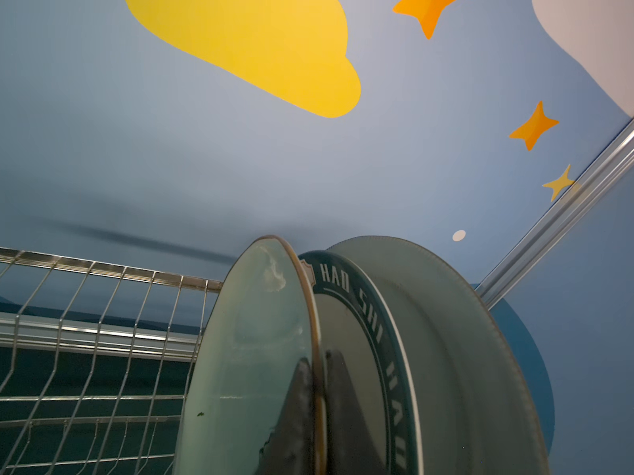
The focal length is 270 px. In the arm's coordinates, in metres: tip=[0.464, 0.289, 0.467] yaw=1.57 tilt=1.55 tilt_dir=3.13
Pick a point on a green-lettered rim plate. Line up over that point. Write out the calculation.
Green-lettered rim plate: at (361, 313)
Where the gripper would land: (310, 374)
Error right in the picture ~ 0.033 m
Error up in the picture ~ 0.048 m
Picture right, in the arm's axes = (cos(yaw), sin(yaw)) = (cos(1.57), sin(1.57)) = (0.001, 1.000)
Picture up, in the arm's axes = (-sin(yaw), cos(yaw)) = (-1.000, 0.001)
Move = error right * picture right + error up * picture up = 0.033 * (0.001, 1.000) + 0.048 * (-1.000, 0.001) = (-0.048, 0.033) m
Goal = tip + move = (0.464, 0.289) + (-0.048, 0.033) = (0.416, 0.322) m
Length of the move = sqrt((-0.048)**2 + 0.033**2) = 0.058 m
Lined up already (within 0.02 m)? 0.058 >= 0.02, so no
